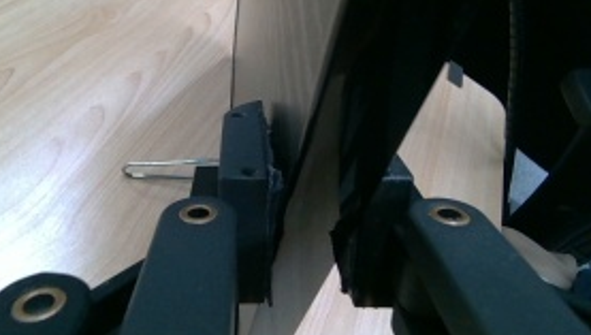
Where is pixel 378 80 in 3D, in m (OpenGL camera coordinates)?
(0.011, 0.012, -0.063)

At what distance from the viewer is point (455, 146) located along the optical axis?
1.685ft

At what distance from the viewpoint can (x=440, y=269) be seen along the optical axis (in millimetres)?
68

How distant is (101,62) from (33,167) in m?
0.107

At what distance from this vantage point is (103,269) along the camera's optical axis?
262 millimetres

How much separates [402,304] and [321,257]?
0.016 m

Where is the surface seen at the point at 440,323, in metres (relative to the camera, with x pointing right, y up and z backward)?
(0.022, -0.024, -0.077)

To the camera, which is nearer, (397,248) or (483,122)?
(397,248)

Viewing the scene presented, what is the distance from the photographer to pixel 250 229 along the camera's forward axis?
0.274 ft

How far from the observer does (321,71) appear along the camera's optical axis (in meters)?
0.068

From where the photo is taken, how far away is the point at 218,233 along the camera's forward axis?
0.234 ft

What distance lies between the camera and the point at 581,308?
0.070 m

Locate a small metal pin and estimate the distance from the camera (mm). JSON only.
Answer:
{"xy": [163, 167], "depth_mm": 320}

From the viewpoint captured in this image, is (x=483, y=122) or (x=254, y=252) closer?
(x=254, y=252)

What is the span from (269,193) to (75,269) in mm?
214

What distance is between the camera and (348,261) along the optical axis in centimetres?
8.6

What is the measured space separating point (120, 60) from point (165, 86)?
41 millimetres

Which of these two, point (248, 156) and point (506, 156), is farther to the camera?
point (506, 156)
